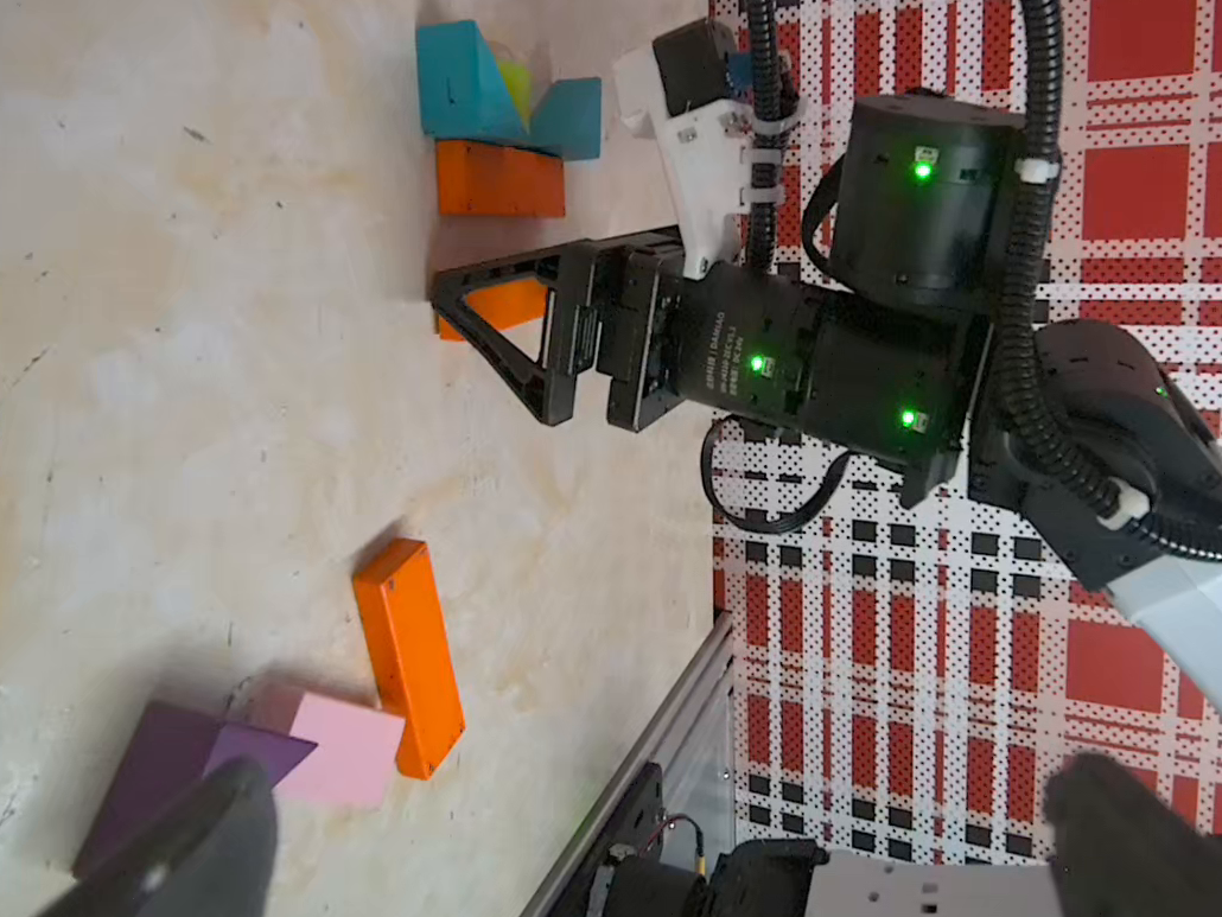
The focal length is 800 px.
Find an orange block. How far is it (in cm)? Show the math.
Pixel: (399, 603)
Edge pixels: (386, 548), (436, 769)
Apparent size = √((436 − 386)² + (769 − 548)²) = 227 px
Real size ≈ 9.1 cm
Depth = focal length × real size / apparent size = 800 × 9.1 / 227 = 32.1 cm
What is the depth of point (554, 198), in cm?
40.0
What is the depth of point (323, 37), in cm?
27.5
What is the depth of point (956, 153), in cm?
25.4
